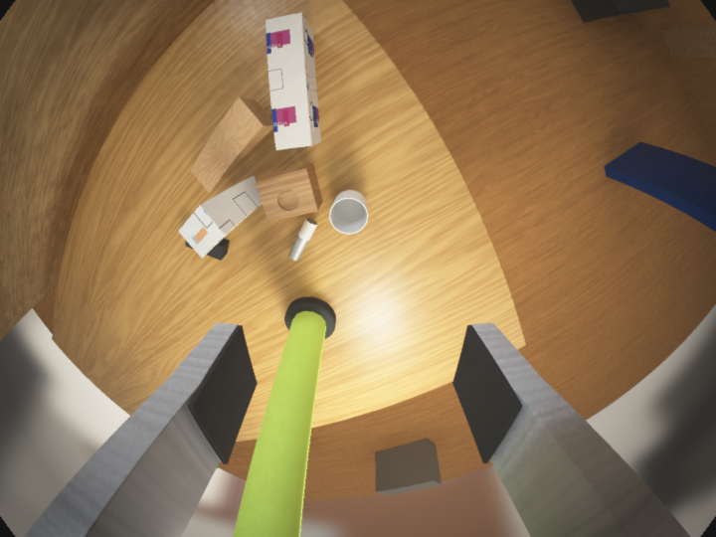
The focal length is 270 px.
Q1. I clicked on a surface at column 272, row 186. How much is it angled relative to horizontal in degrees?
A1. 0 degrees

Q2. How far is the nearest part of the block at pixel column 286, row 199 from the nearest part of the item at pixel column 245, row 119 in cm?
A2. 4.4 cm

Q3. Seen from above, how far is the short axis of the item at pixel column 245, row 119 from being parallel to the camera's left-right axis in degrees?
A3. 52 degrees

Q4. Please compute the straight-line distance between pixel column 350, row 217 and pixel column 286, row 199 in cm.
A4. 9.4 cm

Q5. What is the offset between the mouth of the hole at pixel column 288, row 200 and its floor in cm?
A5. 0.5 cm

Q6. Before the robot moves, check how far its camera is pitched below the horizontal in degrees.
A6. 60 degrees

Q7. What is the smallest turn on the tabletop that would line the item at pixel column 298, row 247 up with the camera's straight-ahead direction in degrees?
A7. 28 degrees

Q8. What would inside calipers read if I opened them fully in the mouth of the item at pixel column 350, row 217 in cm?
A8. 4.6 cm

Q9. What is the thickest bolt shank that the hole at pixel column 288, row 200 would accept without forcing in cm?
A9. 2.8 cm

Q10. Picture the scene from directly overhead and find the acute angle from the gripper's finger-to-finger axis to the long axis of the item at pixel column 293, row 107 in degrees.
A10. 86 degrees

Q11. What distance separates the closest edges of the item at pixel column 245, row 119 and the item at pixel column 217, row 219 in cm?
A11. 3.0 cm

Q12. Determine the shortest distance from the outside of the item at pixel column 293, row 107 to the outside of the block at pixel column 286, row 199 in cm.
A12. 2.7 cm

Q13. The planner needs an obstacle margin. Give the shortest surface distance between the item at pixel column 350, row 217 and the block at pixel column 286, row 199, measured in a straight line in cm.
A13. 1.5 cm

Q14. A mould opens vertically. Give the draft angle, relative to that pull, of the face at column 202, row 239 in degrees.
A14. 90 degrees

